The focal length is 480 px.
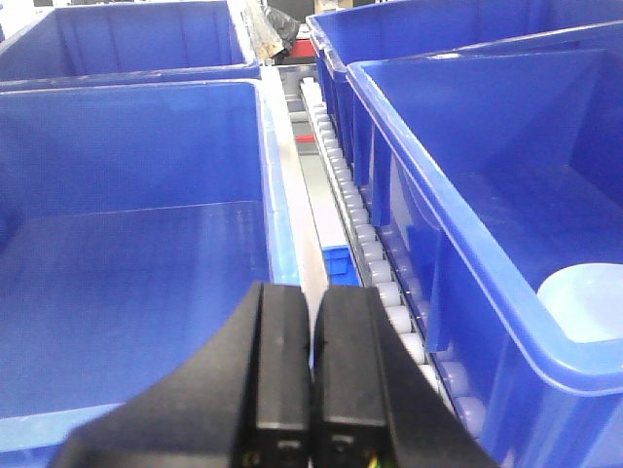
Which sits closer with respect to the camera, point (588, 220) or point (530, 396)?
point (530, 396)

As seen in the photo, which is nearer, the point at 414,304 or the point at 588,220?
the point at 414,304

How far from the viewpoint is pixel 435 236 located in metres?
0.369

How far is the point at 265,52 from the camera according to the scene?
782 mm

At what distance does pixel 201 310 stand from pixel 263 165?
16.8 cm

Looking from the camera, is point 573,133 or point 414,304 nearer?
point 414,304

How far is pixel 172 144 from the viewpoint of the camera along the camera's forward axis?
0.569 m

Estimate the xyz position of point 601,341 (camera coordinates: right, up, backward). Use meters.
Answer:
(0.134, -0.057, -0.215)

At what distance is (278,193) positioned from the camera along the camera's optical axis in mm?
344

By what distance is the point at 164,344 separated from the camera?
17.08 inches

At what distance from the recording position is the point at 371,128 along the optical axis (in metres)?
0.534

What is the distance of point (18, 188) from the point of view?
0.569m

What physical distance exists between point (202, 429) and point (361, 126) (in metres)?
0.529

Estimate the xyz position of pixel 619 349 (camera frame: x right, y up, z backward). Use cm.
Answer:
(13.9, -6.0, -21.1)

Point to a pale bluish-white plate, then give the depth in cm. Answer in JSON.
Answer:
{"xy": [586, 303], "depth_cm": 44.4}

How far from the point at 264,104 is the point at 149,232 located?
0.702 ft

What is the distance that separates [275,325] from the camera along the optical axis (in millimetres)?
101

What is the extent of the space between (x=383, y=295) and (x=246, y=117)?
0.833 feet
